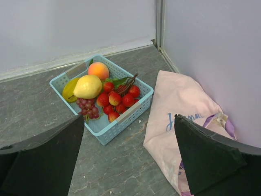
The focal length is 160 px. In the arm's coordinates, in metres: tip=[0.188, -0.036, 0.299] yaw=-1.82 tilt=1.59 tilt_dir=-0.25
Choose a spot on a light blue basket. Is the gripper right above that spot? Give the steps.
Light blue basket: pixel (107, 133)
Where the gripper would land: (145, 185)
Offset right in the image ~ -0.088 m
Offset up in the image ~ 0.113 m
Image right, in the arm's axes = (cos(yaw), sin(yaw)) = (cos(-1.82), sin(-1.82)) = (-0.247, -0.969)
Image up, in the arm's axes = (-sin(yaw), cos(yaw)) = (0.969, -0.247)
Move = offset right * image right + offset up * image up = -0.088 * (-0.247, -0.969) + 0.113 * (0.969, -0.247) = (0.131, 0.057) m
New position = tip + move = (0.188, -0.036) + (0.131, 0.057) = (0.319, 0.021) m
Distance to move = sqrt(0.131**2 + 0.057**2) = 0.143 m
Lined up (within 0.02 m)? 0.143 >= 0.02, so no
